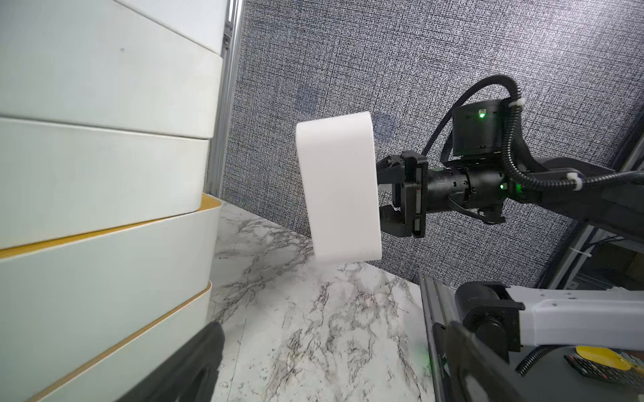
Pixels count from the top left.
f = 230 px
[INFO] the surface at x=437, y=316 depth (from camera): 478 millimetres
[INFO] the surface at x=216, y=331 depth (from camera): 90 millimetres
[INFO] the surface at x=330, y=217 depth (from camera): 181 millimetres
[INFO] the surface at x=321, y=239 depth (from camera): 187 millimetres
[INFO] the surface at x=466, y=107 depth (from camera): 263 millimetres
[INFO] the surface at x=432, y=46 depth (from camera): 545 millimetres
